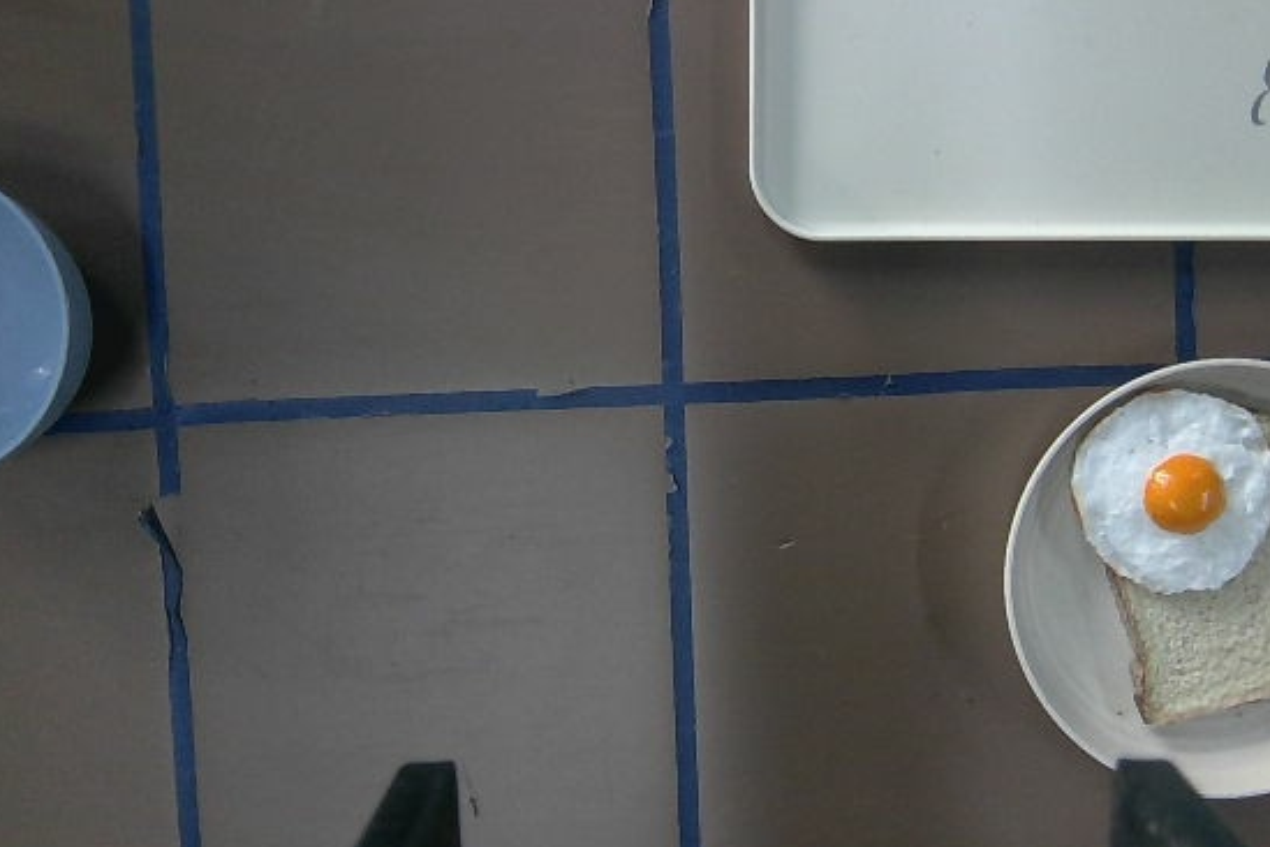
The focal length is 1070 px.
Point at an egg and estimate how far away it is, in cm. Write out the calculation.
Location: (1178, 468)
Opposite edges: (1175, 392), (1175, 591)
Size in pixels = 591 - 392 = 199 px
Physical size ≈ 8.9 cm
Depth = focal length * physical size / size in pixels = 1070 * 8.9 / 199 = 47.9 cm
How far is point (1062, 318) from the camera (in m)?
0.50
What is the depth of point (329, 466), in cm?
50.5
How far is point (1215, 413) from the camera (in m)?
0.48
